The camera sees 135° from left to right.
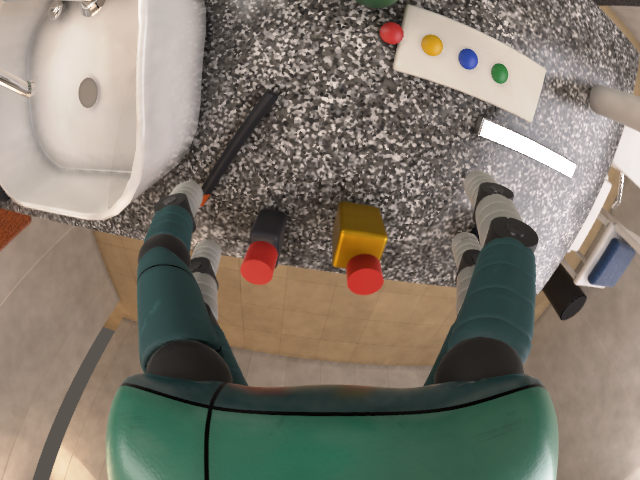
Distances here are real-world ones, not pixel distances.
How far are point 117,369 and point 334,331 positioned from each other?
1.877 m

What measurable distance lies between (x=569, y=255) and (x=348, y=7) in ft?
7.474

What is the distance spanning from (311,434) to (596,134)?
0.574m

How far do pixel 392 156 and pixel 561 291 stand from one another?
6.334ft

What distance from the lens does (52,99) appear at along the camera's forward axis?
0.848 feet

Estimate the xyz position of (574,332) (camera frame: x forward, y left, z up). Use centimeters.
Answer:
(140.1, -204.4, -74.3)

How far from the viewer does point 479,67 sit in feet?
0.813

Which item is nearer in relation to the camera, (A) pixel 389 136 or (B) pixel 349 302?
(A) pixel 389 136

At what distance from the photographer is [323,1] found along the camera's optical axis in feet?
0.741

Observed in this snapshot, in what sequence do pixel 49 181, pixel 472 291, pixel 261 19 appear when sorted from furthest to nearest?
1. pixel 49 181
2. pixel 261 19
3. pixel 472 291

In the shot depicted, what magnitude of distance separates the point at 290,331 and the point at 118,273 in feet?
4.775

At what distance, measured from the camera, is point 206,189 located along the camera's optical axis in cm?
35.5

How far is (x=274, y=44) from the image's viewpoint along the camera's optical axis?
0.849ft

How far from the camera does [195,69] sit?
25.3 centimetres

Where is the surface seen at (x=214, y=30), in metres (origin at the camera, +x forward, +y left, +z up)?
(0.244, 0.129, 0.256)

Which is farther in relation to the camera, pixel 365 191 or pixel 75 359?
pixel 75 359

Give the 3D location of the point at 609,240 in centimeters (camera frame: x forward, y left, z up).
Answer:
(83.2, -151.3, -0.3)

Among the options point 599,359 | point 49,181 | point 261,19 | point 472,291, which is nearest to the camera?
point 472,291

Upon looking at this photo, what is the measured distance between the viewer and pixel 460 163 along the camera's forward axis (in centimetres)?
33.3

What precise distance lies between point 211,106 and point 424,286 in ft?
5.361

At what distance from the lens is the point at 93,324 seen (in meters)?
1.535

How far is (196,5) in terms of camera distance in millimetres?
200

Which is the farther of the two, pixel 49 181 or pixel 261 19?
pixel 49 181
